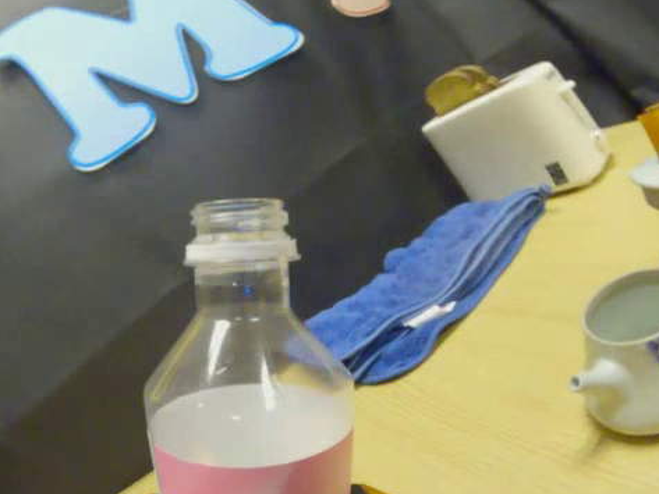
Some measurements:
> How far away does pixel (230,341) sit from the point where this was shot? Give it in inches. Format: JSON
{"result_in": 4.3}
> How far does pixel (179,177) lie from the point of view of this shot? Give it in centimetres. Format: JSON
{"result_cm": 51.8}
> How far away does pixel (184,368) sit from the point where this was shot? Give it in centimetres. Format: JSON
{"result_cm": 10.6}
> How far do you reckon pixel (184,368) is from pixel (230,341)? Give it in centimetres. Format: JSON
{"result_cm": 1.5}
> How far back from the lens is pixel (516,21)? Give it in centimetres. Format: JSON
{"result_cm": 63.0}
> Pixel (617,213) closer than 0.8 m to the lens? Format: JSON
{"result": true}
